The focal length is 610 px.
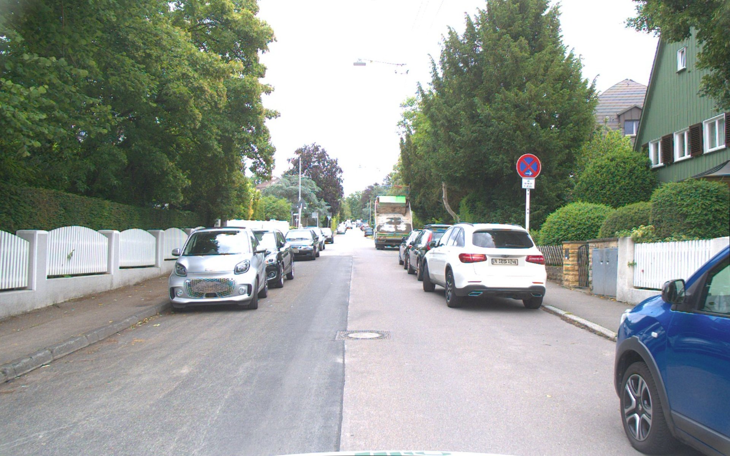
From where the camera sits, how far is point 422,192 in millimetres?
43282

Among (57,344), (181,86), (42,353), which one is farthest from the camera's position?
(181,86)

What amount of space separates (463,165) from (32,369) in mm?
20918

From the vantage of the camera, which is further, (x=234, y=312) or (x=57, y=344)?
(x=234, y=312)

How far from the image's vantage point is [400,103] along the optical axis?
3451 cm

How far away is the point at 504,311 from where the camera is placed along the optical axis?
11.8m

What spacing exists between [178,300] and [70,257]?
2.69 m

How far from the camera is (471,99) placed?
27686 millimetres

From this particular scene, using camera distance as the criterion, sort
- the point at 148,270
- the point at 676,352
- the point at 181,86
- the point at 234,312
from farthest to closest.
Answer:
the point at 148,270
the point at 181,86
the point at 234,312
the point at 676,352

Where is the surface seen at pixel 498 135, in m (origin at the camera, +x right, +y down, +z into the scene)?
(5.07, -3.37, 24.33)

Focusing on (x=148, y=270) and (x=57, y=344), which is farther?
(x=148, y=270)

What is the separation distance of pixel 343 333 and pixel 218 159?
1416 centimetres

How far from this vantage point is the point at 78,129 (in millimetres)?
11263

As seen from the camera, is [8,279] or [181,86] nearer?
[8,279]

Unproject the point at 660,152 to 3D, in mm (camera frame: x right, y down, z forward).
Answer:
(11110, -2637, 23591)

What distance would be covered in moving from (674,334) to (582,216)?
15.5 meters

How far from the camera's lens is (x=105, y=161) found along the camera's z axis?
16067 millimetres

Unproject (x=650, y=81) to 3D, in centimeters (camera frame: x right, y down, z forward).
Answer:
(1089, -532, 2391)

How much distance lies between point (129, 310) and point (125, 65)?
4313 mm

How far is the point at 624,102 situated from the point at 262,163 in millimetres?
29729

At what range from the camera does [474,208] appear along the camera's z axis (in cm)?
2978

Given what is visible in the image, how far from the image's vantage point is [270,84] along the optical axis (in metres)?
20.3

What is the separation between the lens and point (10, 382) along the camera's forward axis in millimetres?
6472
